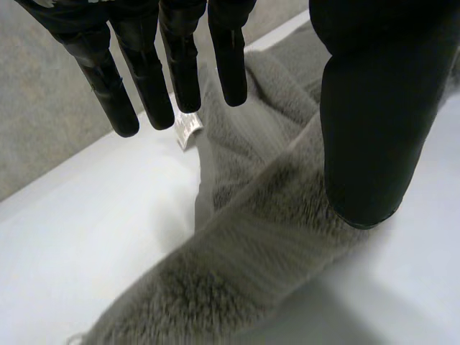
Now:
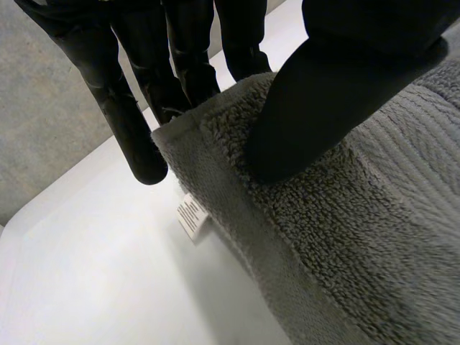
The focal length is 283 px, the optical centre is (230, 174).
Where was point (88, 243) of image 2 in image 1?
[35, 251]
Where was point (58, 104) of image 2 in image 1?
[43, 106]
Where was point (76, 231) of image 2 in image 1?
[30, 236]
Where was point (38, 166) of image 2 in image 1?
[17, 165]
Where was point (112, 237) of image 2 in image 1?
[57, 248]
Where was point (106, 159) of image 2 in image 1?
[81, 165]
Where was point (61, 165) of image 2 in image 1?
[41, 166]
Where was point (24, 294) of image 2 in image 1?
out of view
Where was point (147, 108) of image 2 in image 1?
hidden
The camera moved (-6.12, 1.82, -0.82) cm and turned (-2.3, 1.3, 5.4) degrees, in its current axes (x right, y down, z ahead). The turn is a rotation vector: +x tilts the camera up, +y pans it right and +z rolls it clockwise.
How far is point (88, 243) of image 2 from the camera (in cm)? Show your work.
Match in image 1: (35, 251)
Lens distortion: small
Without the rotation = (35, 251) rotated by (2.3, -1.3, -5.4) degrees = (35, 258)
Disparity in x = 35 − 88 = -53 px
Pixels from centre = 35 − 230 = -195 px
Depth = (focal length × move right − pixels from centre × move ahead) / disparity = (283 × (-6.12) − (-195) × (-0.82)) / (-53) = (-1731.96 − 159.9) / (-53) = -1891.86 / (-53) = 35.7 cm
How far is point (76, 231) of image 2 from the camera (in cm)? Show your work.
Match in image 1: (30, 236)
Lens distortion: small
Without the rotation = (30, 236) rotated by (2.3, -1.3, -5.4) degrees = (28, 244)
Disparity in x = 28 − 76 = -48 px
Pixels from centre = 28 − 230 = -202 px
Depth = (focal length × move right − pixels from centre × move ahead) / disparity = (283 × (-6.12) − (-202) × (-0.82)) / (-48) = (-1731.96 − 165.64) / (-48) = -1897.6 / (-48) = 39.5 cm
